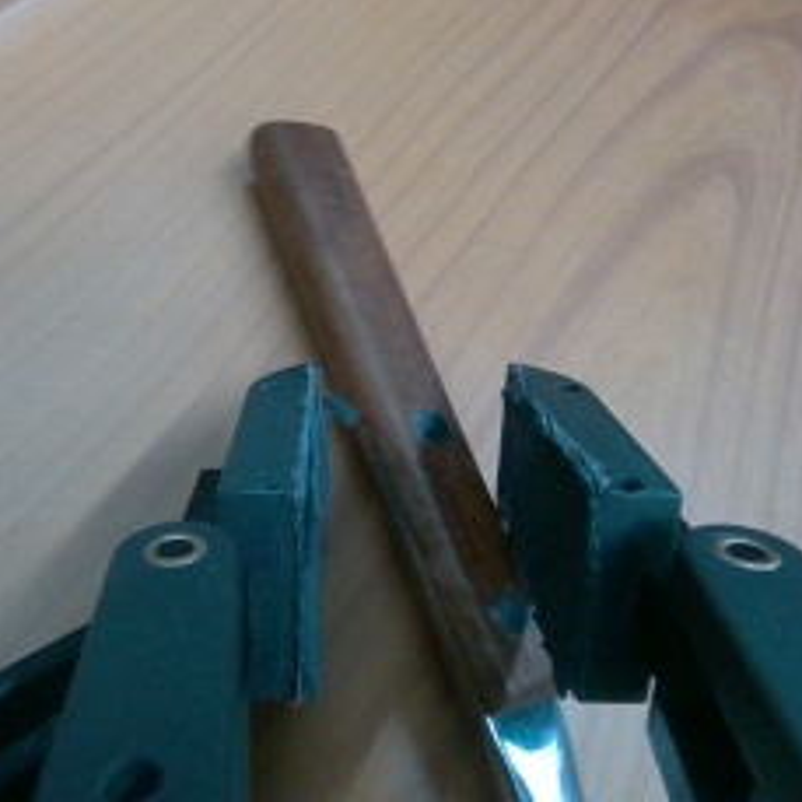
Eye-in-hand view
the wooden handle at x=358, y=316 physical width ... 1.3 cm
